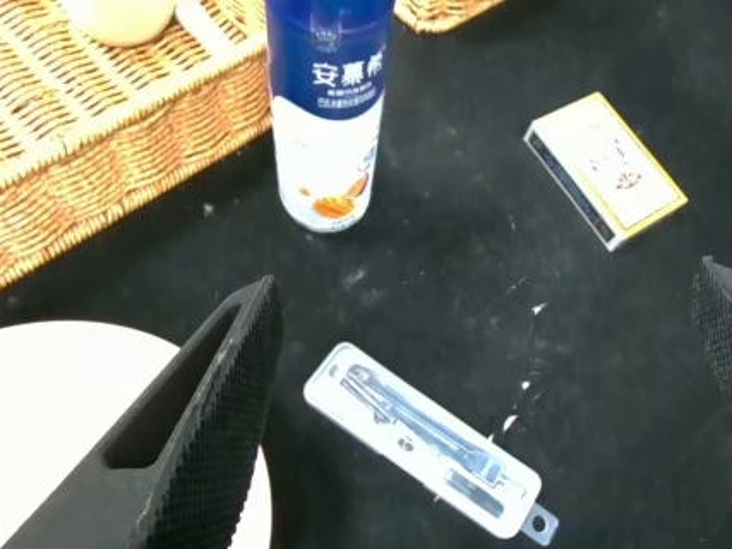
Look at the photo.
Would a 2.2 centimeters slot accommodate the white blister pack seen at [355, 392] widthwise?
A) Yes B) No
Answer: B
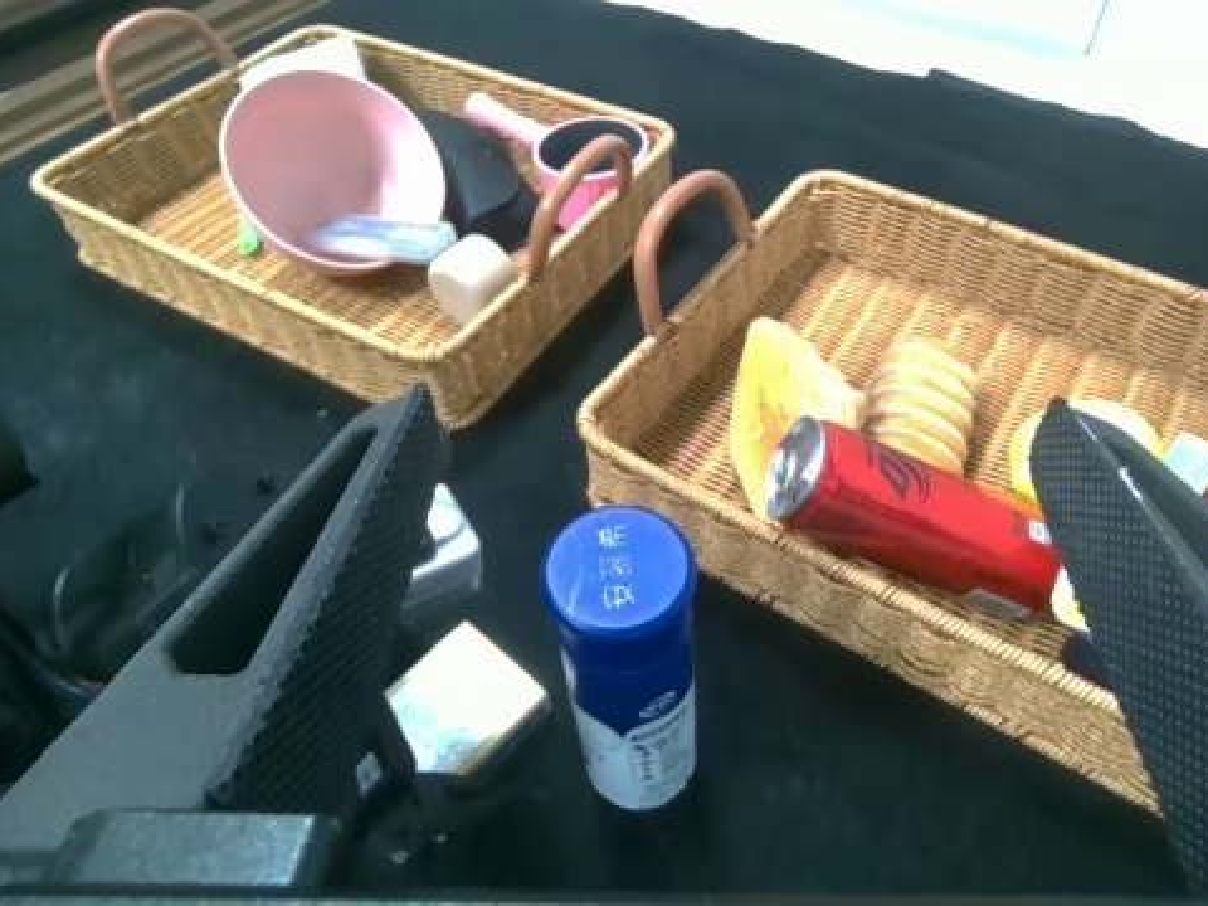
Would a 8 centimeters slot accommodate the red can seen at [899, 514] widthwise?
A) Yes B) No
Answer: A
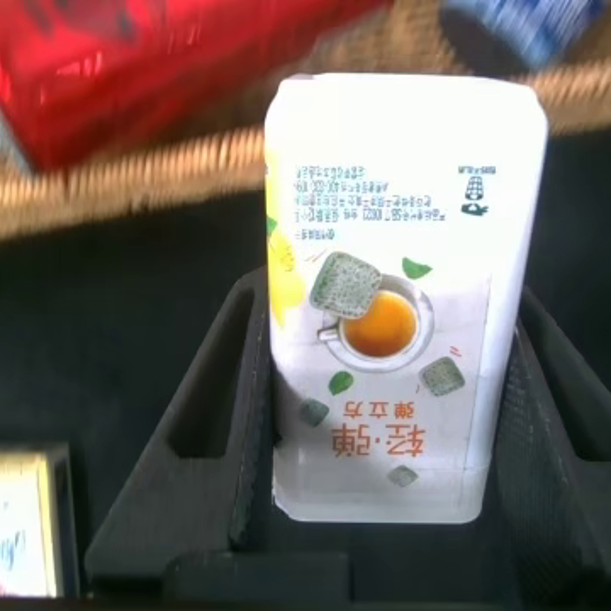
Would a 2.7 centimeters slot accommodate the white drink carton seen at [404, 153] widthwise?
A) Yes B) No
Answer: B
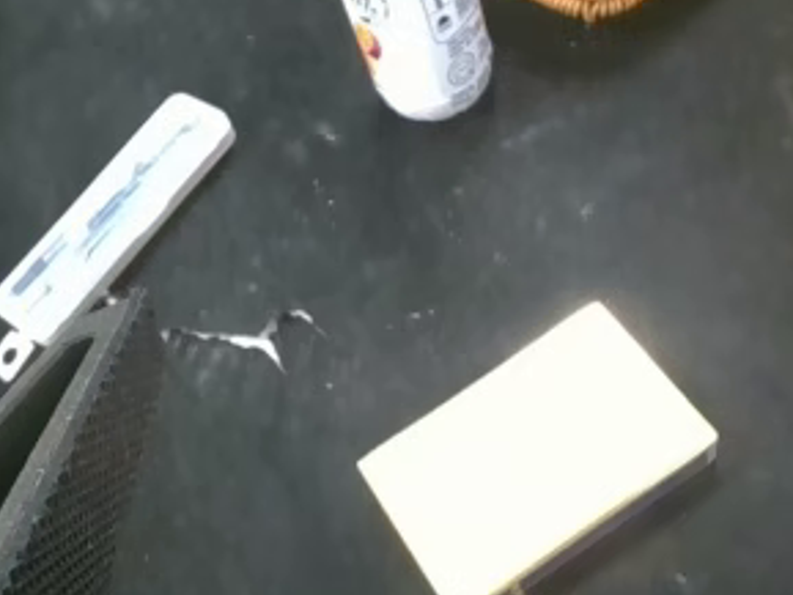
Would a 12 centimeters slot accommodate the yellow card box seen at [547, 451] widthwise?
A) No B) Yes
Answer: B
